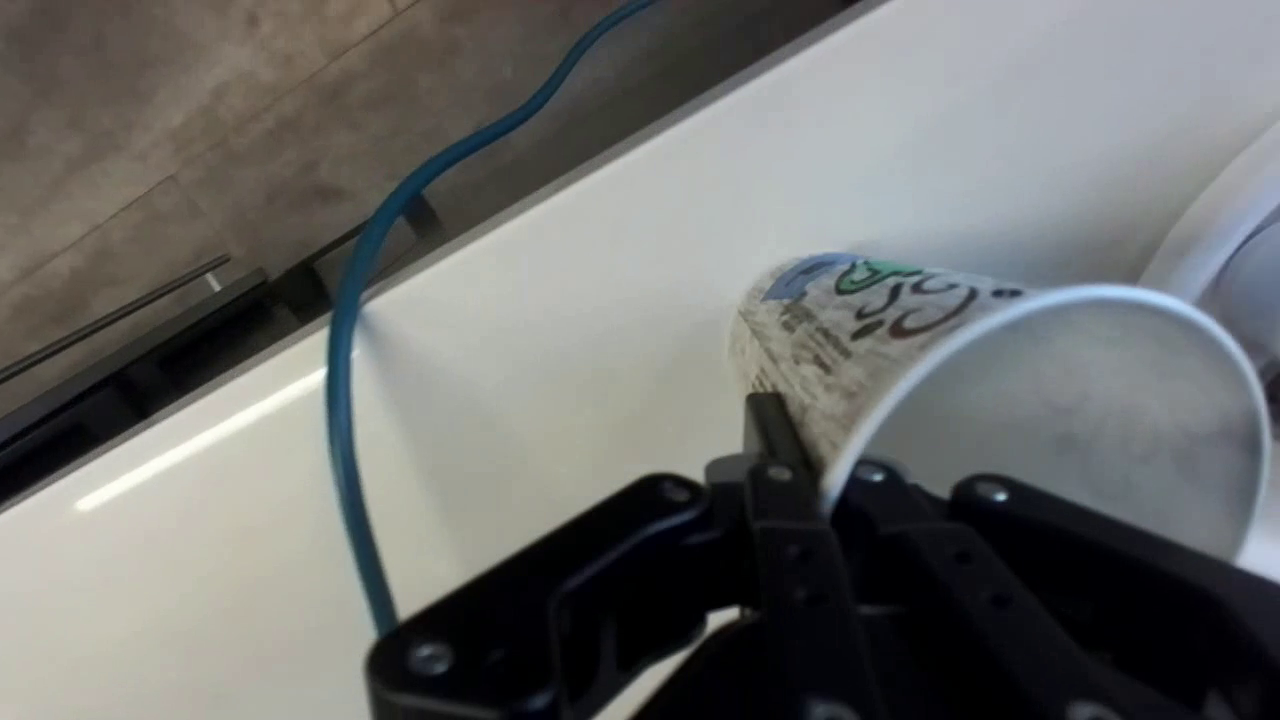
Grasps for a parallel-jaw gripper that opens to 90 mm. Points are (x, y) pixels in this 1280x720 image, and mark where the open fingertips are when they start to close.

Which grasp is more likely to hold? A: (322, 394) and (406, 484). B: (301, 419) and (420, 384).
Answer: B

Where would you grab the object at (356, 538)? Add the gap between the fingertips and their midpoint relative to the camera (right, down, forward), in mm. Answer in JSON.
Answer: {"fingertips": [[305, 428], [426, 452]], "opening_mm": 45, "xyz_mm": [-103, 29, 271]}

